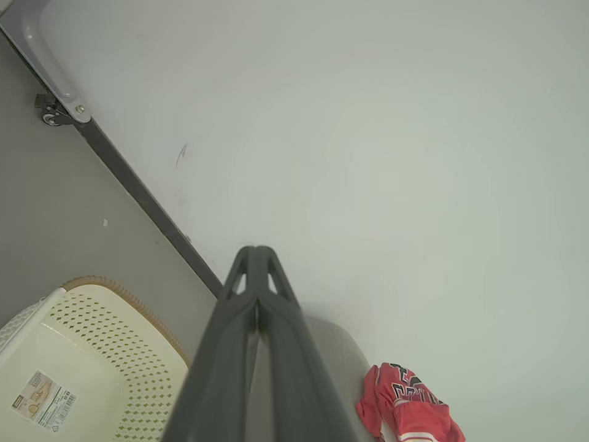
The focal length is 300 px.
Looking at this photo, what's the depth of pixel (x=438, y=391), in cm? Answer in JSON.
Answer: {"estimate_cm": 104.9}
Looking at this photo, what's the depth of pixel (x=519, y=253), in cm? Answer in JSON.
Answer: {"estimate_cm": 68.3}
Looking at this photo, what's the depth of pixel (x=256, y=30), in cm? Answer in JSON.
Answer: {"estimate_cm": 44.3}
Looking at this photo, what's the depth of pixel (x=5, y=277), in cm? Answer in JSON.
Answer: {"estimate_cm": 36.6}
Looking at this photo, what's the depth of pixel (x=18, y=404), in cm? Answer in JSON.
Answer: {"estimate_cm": 33.8}
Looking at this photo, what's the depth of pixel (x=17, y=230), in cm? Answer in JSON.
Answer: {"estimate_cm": 39.4}
